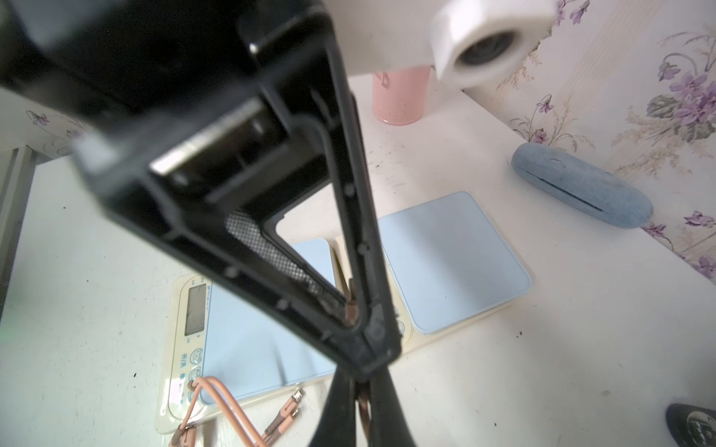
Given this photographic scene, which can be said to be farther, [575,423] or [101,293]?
[101,293]

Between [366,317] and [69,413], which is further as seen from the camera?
[69,413]

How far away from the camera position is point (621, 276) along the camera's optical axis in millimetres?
279

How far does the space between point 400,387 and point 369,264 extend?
0.215 meters

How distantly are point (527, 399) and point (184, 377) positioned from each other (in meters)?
0.320

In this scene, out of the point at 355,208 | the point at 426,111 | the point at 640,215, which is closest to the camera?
the point at 355,208

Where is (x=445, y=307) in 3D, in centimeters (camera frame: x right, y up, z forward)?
(8.0, -7.5, 23.7)

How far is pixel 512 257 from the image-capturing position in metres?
0.262

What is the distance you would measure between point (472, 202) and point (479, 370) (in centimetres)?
16.7

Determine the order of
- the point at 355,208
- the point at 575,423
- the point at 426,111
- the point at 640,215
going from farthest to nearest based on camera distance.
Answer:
the point at 426,111
the point at 640,215
the point at 575,423
the point at 355,208

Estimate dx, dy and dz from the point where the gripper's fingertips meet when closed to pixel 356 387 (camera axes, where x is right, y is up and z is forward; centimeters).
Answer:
(-0.2, 0.3, -1.8)

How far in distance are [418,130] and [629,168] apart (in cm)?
27.6

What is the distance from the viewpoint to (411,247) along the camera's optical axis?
27.2 centimetres

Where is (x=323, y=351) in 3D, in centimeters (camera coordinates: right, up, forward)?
(-1.0, -3.3, 6.8)

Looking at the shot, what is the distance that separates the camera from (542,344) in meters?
0.247

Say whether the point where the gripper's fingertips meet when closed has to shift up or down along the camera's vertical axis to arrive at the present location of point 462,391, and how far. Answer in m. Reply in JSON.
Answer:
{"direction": "down", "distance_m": 0.094}

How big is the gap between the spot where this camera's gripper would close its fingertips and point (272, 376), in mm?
163

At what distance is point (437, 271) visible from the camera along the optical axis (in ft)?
0.841

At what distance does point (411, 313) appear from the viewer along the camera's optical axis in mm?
235

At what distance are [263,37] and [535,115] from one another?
0.472 m

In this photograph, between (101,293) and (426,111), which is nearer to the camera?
(101,293)

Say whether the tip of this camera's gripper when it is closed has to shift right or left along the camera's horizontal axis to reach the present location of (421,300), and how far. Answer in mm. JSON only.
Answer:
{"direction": "right", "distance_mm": 59}

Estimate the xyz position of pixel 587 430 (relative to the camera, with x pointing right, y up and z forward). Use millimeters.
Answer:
(192, -165, 212)

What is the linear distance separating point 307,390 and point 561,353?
245 millimetres

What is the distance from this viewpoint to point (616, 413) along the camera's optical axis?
0.217 m

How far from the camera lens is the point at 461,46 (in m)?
0.082

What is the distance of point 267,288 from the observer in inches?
2.59
